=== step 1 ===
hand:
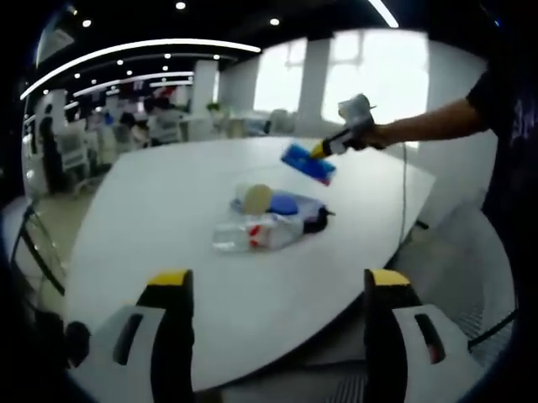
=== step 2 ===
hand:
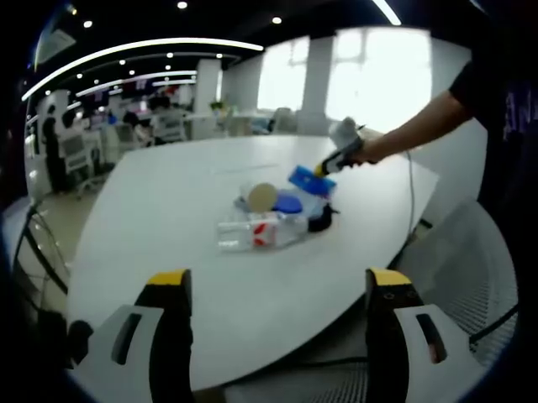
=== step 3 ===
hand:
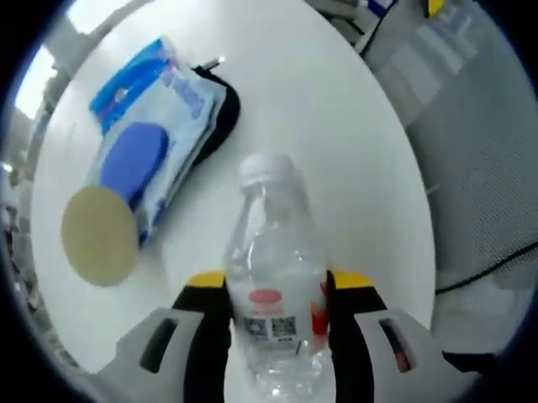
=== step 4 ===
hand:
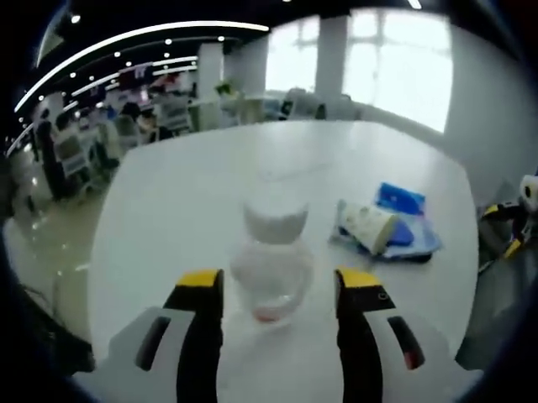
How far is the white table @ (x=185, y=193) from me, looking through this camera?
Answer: 14.8 in
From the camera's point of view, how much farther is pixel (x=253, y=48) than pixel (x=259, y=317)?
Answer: 142.3 in
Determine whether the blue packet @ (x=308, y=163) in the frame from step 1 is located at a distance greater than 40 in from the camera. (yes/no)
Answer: No
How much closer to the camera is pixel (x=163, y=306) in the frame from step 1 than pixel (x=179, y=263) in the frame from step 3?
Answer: 2.5 in
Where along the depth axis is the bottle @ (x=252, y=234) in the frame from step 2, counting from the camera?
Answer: 12.2 in
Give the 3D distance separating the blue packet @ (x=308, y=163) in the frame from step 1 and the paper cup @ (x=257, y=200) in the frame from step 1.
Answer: 6.4 in
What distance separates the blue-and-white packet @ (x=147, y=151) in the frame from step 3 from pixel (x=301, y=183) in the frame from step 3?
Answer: 5.1 in
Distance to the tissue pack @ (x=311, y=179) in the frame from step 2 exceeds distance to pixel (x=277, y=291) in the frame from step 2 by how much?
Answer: 10.0 in
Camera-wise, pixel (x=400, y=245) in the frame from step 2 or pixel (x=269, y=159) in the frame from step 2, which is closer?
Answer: Pixel (x=400, y=245) in the frame from step 2
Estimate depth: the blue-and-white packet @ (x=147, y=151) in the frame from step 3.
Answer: 4.5 in
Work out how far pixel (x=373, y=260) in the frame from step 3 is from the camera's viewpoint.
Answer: 4.9 in
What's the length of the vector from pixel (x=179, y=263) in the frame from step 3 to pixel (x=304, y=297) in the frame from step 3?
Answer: 4.2 in
